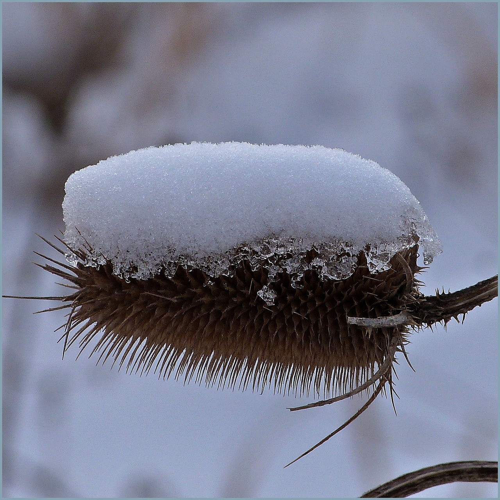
Q1. Teleop here, how wide is the dried seed head located at (244,265) so I can set the jaws?
[a] 0.082 meters
[b] 0.041 meters
A1. [b] 0.041 meters

Q2. Depth reading at the frost crust?
[a] 0.113 meters
[b] 0.201 meters
A2. [a] 0.113 meters

Q3. How far is the frost crust located at (242,211) from the dried seed head located at (244,265)?
[a] 0.088 meters
[b] 0.020 meters
[c] 0.009 meters
[d] 0.042 meters
A3. [c] 0.009 meters

